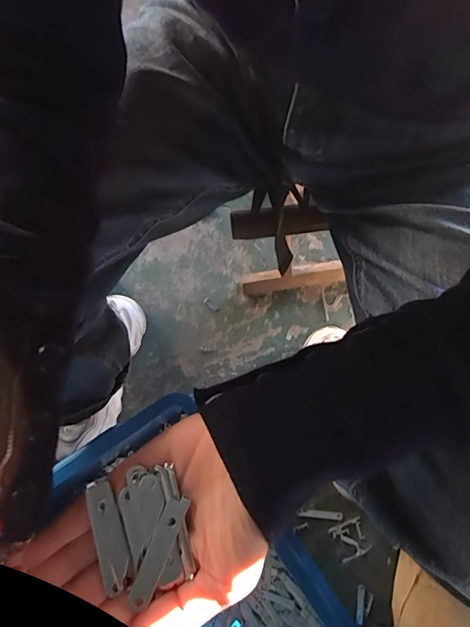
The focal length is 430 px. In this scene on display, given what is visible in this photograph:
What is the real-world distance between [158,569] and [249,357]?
0.512 metres

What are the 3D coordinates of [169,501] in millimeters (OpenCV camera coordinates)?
(-30, 87, 199)

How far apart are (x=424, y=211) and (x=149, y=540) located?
281 mm

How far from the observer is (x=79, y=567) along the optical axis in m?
0.195

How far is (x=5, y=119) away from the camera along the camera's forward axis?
201 mm

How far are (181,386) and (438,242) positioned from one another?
1.581 feet

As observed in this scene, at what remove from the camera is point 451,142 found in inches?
12.77

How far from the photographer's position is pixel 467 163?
0.325 m

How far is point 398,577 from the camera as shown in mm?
632

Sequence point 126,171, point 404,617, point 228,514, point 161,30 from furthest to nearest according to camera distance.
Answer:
point 404,617 > point 161,30 > point 126,171 > point 228,514

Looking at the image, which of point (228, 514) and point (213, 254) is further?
point (213, 254)

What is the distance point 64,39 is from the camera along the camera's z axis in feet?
0.655

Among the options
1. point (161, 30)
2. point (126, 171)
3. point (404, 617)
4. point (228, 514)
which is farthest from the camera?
point (404, 617)

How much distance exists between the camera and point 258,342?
70.8cm

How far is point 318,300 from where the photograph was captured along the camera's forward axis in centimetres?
71.5

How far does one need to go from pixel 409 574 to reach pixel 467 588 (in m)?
0.453

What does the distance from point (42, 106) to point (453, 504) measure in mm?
298

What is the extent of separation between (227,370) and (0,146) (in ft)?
1.757

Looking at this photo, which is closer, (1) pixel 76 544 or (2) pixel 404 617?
(1) pixel 76 544

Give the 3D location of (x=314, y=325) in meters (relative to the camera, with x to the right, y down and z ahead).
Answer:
(0.132, 0.019, 0.710)

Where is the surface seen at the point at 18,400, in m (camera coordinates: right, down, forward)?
(-0.094, 0.038, 0.185)

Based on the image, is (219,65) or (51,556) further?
(219,65)

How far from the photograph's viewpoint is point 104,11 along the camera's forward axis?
0.210 m
